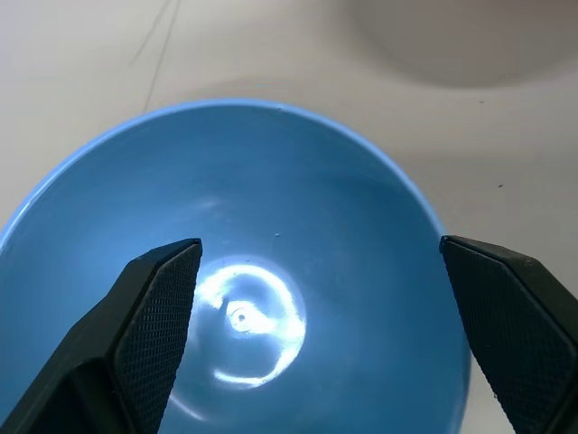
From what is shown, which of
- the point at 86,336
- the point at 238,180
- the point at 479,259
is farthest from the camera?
the point at 238,180

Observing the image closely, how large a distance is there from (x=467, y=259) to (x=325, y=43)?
0.14m

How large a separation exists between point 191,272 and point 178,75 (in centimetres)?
12.7

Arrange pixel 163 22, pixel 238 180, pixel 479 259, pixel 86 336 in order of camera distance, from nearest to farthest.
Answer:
1. pixel 86 336
2. pixel 479 259
3. pixel 238 180
4. pixel 163 22

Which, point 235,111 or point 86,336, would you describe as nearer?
point 86,336

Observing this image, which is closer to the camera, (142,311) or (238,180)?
(142,311)

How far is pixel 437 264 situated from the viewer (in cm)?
9.7

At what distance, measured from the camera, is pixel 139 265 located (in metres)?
0.08

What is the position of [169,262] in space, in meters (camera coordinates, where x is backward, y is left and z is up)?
(-0.078, 0.026, -0.010)

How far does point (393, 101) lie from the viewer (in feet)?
0.54

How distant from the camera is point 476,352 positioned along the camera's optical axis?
3.29 inches

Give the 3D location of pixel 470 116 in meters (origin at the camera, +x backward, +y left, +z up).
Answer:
(-0.156, -0.080, 0.045)

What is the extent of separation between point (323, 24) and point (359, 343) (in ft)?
0.51

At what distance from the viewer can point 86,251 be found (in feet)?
0.39

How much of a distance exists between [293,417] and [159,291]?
8.9 cm

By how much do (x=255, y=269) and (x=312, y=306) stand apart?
0.091ft

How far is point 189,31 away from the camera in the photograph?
0.617ft

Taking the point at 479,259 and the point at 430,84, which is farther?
the point at 430,84

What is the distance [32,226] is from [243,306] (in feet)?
0.26

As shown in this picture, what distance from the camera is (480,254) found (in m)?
0.08

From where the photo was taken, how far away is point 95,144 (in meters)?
0.10

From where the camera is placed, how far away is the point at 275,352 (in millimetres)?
141

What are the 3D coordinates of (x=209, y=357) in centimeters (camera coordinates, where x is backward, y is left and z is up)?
(-14.2, 3.2, -5.6)
